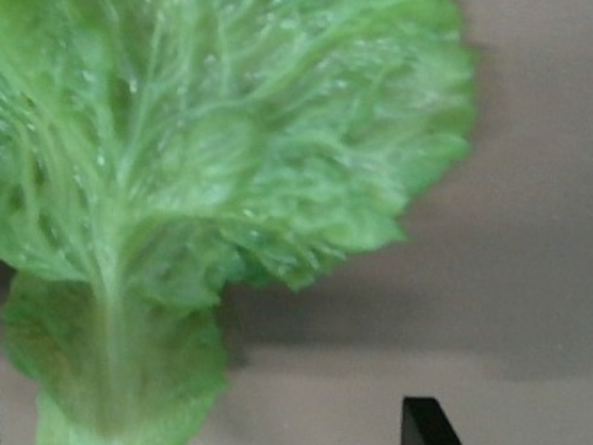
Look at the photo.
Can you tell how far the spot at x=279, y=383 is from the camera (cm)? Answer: Approximately 19.6 centimetres.
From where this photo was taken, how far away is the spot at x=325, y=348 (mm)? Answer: It's roughly 187 millimetres from the lens.
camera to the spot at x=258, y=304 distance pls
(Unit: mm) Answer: 181 millimetres or so.
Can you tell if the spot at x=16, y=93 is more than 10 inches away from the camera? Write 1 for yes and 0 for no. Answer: 0
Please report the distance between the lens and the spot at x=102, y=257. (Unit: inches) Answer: It's 5.7 inches away.
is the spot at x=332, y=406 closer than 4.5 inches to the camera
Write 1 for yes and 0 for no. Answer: 0
